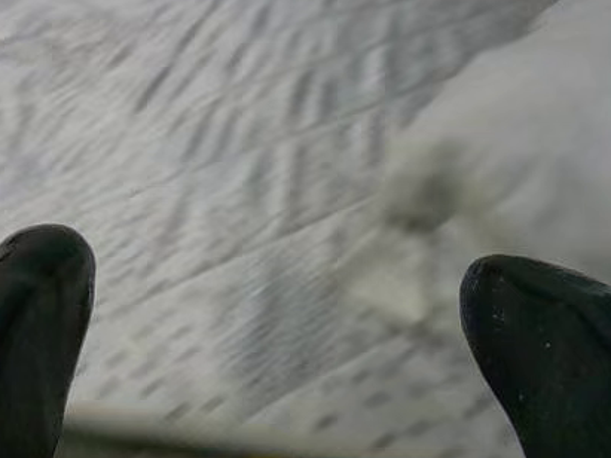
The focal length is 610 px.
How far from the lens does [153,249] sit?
383 millimetres

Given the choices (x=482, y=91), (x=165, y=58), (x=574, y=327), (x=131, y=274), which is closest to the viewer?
(x=574, y=327)

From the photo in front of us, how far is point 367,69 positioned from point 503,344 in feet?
1.739

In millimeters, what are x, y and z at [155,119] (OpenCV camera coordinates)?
(-131, -95, 516)

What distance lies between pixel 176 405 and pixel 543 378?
243mm

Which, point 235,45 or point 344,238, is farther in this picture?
point 235,45

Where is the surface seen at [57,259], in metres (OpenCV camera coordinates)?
(-0.036, 0.004, 0.084)

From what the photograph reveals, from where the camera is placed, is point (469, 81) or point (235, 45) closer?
point (469, 81)

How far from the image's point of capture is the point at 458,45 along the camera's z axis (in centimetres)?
64.0

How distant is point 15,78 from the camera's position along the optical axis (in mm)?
591

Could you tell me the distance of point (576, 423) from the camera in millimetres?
76

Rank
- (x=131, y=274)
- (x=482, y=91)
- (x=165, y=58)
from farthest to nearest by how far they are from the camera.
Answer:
(x=165, y=58) → (x=131, y=274) → (x=482, y=91)

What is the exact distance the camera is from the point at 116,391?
30.0cm

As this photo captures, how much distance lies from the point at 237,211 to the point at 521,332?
337 mm

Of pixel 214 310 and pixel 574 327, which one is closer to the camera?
pixel 574 327

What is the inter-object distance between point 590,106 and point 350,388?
0.169 m

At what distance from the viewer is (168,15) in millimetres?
717

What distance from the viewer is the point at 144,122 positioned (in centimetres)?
51.4

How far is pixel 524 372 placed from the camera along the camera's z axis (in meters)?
0.088

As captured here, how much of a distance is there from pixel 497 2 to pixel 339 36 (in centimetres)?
21.4

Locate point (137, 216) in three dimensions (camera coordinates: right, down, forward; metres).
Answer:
(-0.117, -0.009, 0.410)

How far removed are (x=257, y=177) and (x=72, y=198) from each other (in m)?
0.137

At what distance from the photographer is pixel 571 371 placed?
3.02 inches
